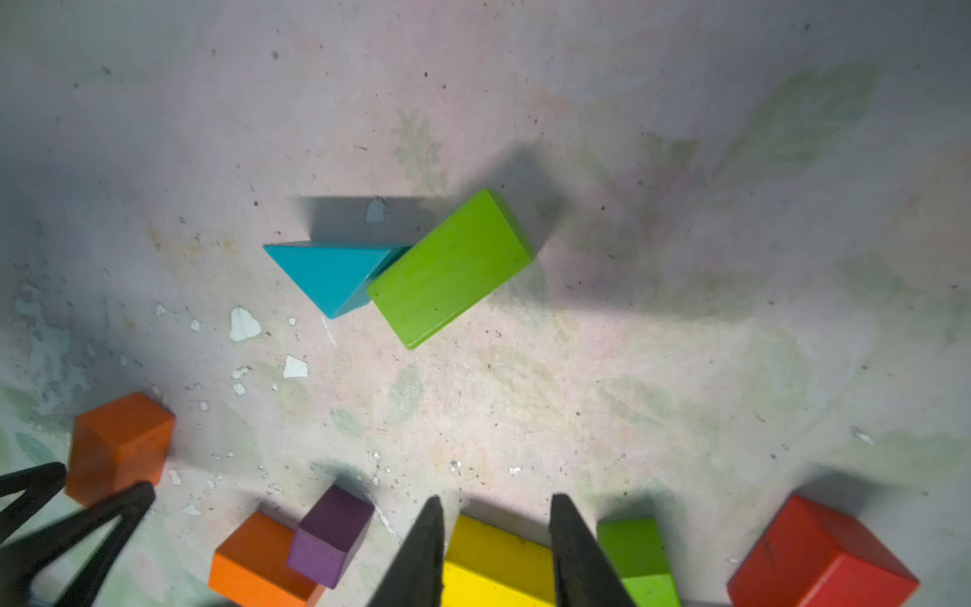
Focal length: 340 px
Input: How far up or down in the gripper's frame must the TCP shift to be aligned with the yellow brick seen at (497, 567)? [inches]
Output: The up/down move of the end effector in its own frame that lines it up with the yellow brick seen at (497, 567) is 3.6 in down.
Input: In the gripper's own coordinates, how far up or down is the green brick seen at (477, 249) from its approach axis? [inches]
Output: The up/down move of the end effector in its own frame that lines it up with the green brick seen at (477, 249) is 2.0 in up.
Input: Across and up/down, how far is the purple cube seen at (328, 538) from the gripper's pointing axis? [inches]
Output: To center the purple cube seen at (328, 538) on the tool axis, the gripper moves 3.2 in left and 3.5 in down.
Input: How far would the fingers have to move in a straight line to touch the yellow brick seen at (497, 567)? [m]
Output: The separation between the fingertips and the yellow brick seen at (497, 567) measures 0.098 m.
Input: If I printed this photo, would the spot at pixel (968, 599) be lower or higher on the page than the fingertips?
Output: The spot at pixel (968, 599) is lower in the photo.
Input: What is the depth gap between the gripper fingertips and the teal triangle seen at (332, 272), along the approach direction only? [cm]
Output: The remaining forward travel before the fingers are even with the teal triangle seen at (332, 272) is 6.5 cm.
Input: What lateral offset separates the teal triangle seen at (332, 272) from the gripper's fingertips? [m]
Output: Lining my fingers up with the teal triangle seen at (332, 272) takes a sideways move of 0.063 m left.
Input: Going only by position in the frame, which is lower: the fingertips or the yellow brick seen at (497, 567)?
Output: In the frame, the yellow brick seen at (497, 567) appears lower than the fingertips.
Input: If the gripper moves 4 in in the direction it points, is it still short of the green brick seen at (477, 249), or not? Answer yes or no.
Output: no
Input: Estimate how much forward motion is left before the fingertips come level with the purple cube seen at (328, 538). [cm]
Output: The approach depth from the fingertips to the purple cube seen at (328, 538) is about 4.5 cm.
